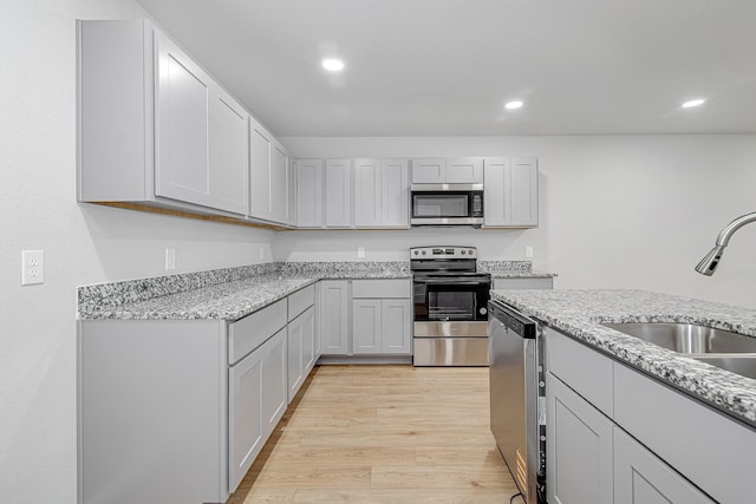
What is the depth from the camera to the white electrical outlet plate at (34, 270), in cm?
133.0
